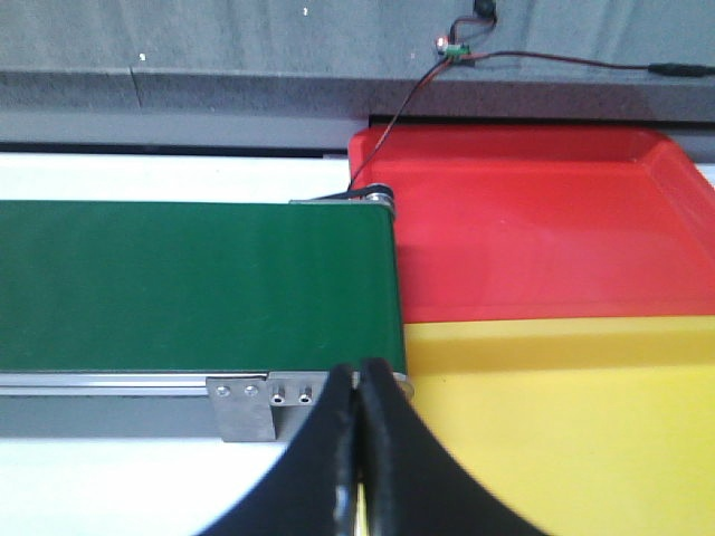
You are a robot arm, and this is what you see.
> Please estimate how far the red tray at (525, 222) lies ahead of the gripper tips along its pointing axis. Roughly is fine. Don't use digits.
thirty-nine centimetres
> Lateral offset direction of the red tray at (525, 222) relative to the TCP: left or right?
right
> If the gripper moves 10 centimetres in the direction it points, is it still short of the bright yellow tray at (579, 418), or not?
yes
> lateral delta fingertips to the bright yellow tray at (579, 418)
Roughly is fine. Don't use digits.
fourteen centimetres to the right
